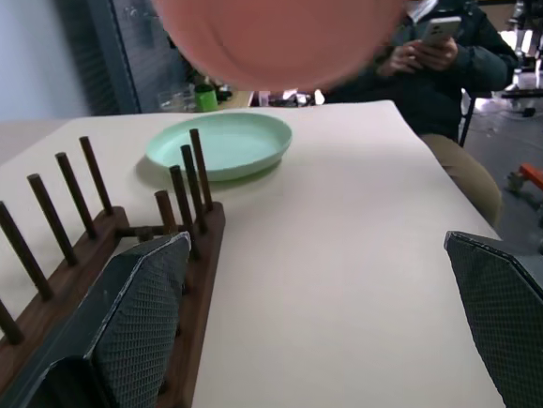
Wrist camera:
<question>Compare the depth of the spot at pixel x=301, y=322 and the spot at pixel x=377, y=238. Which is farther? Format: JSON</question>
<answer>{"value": "spot at pixel x=377, y=238"}</answer>
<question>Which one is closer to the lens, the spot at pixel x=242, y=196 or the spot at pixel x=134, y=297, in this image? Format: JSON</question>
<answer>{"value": "spot at pixel x=134, y=297"}</answer>
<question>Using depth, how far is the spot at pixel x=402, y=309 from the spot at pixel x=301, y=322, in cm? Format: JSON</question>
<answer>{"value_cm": 7.0}</answer>
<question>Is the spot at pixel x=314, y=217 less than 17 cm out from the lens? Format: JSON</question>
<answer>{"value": false}</answer>
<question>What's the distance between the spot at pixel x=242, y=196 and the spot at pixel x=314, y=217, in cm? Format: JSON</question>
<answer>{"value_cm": 9.0}</answer>
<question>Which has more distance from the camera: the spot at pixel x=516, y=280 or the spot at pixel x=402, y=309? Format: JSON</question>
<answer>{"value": "spot at pixel x=402, y=309"}</answer>
